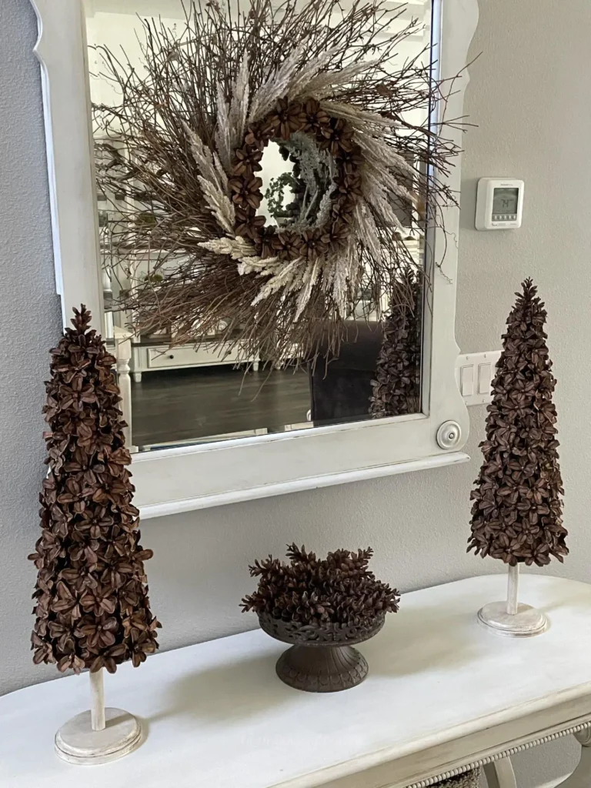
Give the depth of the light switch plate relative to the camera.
234 cm

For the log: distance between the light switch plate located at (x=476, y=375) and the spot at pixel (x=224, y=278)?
64 cm

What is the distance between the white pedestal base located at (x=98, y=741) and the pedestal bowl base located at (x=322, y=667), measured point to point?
40 cm

